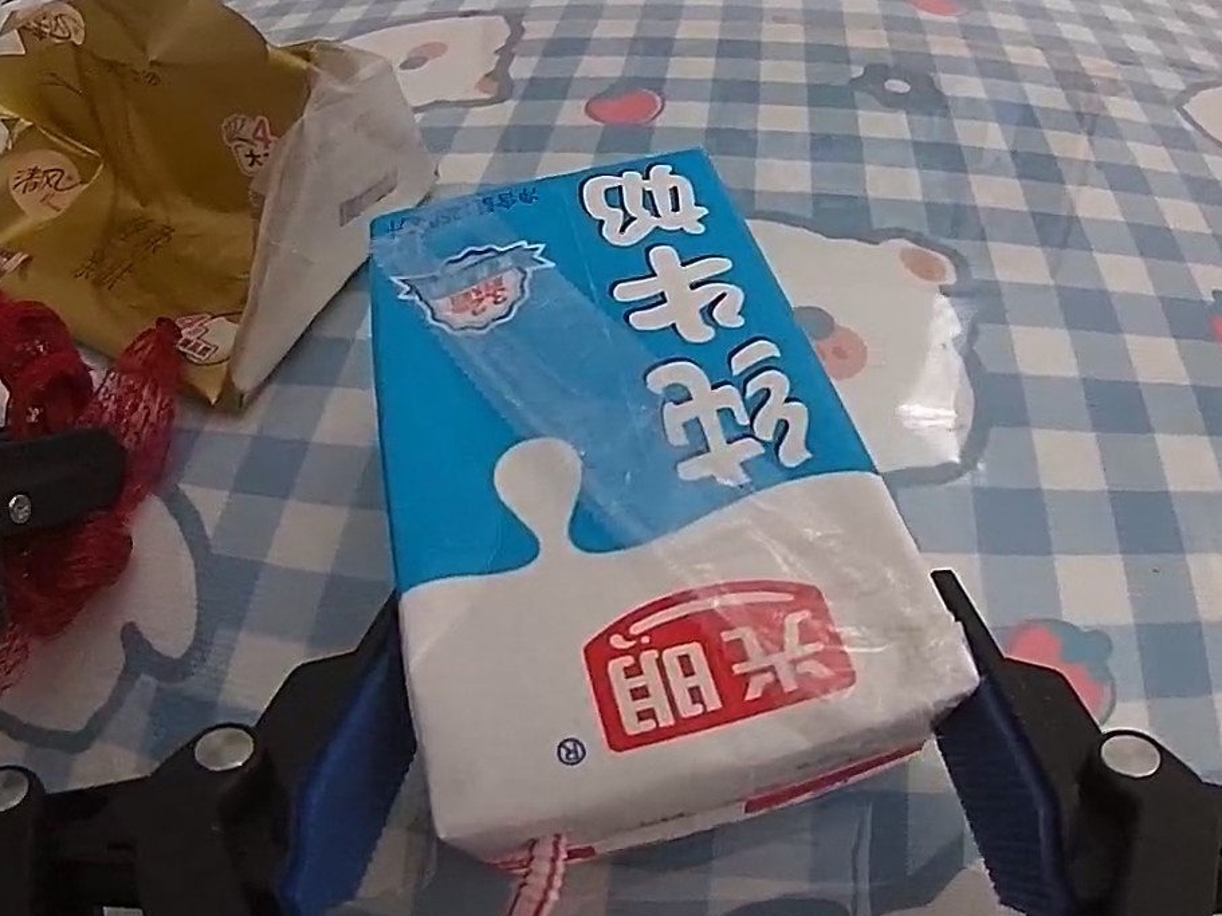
Measured from the camera, the blue-and-white rectangular milk carton is four inches away.
